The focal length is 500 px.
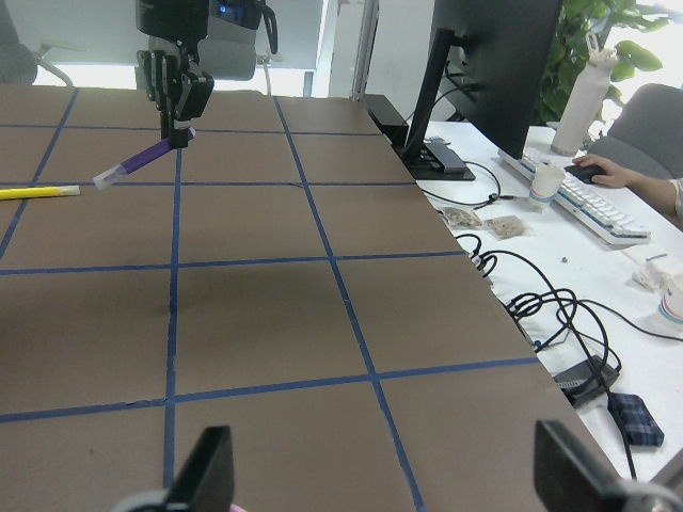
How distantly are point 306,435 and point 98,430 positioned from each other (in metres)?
0.216

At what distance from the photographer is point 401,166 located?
1.095 m

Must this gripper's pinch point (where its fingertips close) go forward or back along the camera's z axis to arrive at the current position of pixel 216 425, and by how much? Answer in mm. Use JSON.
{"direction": "forward", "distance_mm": 376}

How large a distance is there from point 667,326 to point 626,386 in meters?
0.211

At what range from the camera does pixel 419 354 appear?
2.152ft

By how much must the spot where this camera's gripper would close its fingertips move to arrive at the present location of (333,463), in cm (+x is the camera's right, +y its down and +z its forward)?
(-2.2, 15.9, 35.8)

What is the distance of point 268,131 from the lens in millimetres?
1150

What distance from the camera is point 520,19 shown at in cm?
90.6

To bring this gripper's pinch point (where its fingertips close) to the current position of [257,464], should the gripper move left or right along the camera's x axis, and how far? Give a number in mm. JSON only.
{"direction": "left", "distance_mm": 100}

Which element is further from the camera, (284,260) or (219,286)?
(284,260)

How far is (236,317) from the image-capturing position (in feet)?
2.190

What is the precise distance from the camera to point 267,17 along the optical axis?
0.595 meters

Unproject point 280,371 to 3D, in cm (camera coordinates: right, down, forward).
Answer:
(-7.7, 14.1, 60.5)

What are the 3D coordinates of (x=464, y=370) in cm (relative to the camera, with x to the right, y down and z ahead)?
(15.7, 14.9, 64.4)

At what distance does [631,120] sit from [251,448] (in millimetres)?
1810

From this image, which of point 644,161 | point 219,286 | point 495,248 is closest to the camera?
point 219,286

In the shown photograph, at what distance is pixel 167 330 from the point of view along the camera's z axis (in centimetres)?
63.3

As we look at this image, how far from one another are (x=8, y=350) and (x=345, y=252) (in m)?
0.477

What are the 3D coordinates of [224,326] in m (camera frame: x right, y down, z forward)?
(-0.156, 0.093, 0.651)

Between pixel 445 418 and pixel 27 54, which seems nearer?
pixel 445 418

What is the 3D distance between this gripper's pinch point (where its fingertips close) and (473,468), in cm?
43.2

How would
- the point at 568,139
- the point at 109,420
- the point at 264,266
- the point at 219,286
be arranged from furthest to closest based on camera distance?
1. the point at 568,139
2. the point at 264,266
3. the point at 219,286
4. the point at 109,420

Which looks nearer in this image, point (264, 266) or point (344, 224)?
point (264, 266)

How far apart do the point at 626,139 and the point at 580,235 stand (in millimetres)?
883

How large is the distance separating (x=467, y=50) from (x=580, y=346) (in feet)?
2.254

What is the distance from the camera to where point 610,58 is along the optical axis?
1.361 metres

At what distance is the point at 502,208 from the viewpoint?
1147mm
